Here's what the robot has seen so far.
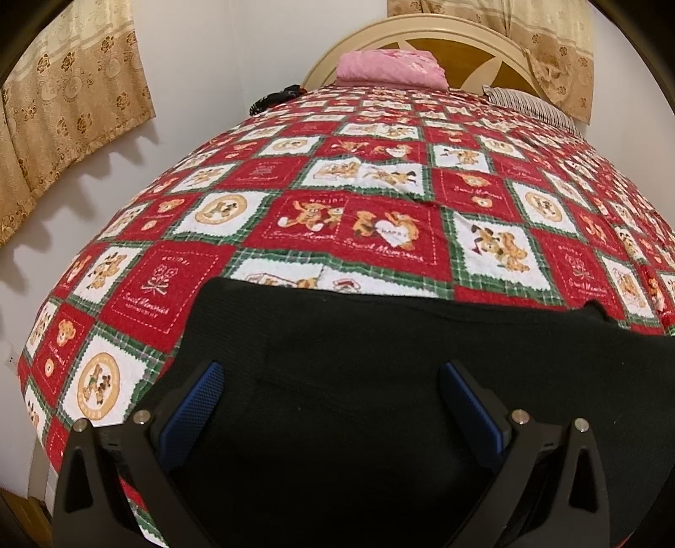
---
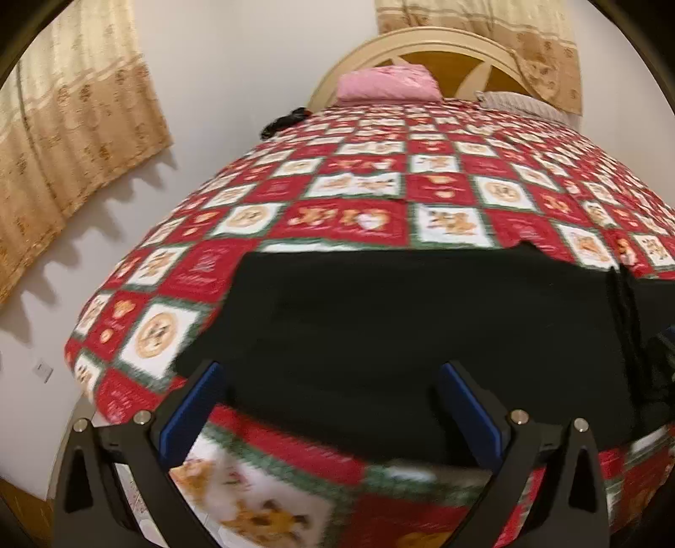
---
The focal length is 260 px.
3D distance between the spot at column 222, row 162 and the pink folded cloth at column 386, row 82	1.148 m.
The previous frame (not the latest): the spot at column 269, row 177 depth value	0.262 m.
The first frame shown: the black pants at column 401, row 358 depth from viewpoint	0.107 m.
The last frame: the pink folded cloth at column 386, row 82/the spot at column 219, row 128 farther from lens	The spot at column 219, row 128.
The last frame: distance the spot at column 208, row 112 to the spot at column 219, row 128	0.155 m.
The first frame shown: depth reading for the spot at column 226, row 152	0.358 m.
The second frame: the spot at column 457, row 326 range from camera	0.139 m.
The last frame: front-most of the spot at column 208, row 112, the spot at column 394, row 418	The spot at column 394, row 418.
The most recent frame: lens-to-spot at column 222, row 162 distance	1.496 m.
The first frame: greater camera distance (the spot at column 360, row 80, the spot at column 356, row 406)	The spot at column 360, row 80.
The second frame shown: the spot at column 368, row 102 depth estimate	1.091 m.
